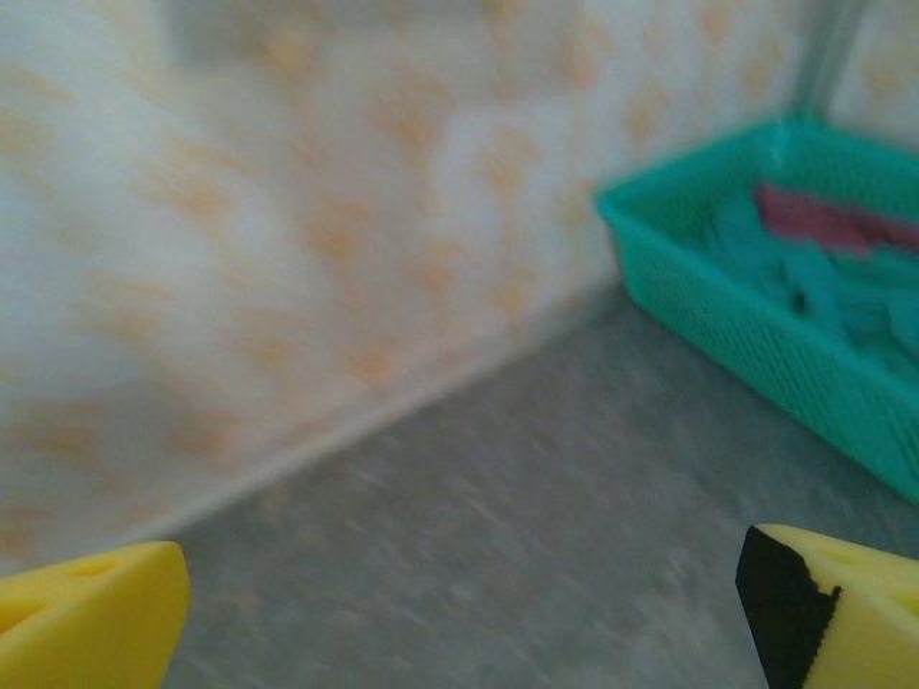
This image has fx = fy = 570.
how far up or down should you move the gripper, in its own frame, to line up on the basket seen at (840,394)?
103 millimeters down
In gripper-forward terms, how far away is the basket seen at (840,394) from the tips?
229 millimeters
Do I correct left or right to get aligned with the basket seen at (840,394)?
right
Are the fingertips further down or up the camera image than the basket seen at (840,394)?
down
